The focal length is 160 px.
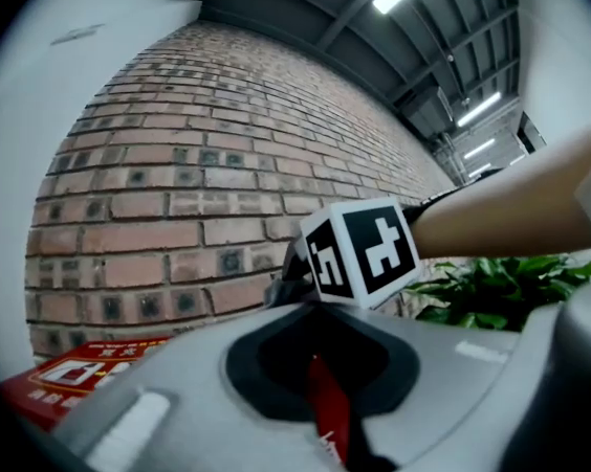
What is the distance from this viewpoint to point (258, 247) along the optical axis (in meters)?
0.316

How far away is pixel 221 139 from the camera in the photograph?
13.49 inches

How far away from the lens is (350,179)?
1.773 feet

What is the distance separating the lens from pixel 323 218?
99 millimetres

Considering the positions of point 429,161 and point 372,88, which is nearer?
point 372,88

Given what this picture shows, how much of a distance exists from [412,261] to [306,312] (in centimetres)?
8.2

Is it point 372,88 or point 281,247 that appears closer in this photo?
point 281,247

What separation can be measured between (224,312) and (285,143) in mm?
464

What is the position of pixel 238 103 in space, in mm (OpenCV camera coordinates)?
(-196, -426, 404)

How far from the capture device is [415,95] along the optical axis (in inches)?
60.03

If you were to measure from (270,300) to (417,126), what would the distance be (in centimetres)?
337.8

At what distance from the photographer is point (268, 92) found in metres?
0.493

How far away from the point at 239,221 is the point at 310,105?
2.220 feet

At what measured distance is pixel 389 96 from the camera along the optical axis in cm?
165.5

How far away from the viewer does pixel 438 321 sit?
285 millimetres

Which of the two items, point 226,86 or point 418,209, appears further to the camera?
point 226,86

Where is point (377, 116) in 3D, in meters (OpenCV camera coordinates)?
(0.772, -1.147, 1.153)

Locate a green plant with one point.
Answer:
[503,288]
